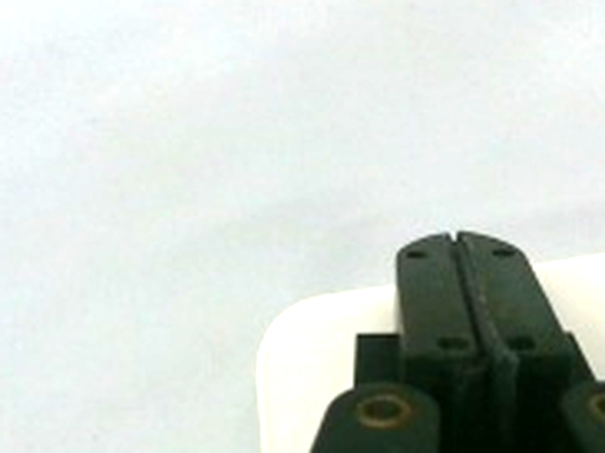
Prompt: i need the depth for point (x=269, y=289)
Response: 155 mm.

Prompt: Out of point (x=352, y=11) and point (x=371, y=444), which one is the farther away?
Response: Point (x=352, y=11).

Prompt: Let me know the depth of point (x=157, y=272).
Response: 164 mm.

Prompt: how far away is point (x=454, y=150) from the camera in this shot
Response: 148 mm.

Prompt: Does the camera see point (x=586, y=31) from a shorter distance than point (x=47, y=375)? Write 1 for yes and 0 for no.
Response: 1

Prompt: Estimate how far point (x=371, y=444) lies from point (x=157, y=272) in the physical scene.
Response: 106 mm.

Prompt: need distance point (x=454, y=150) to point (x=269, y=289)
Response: 49 mm.

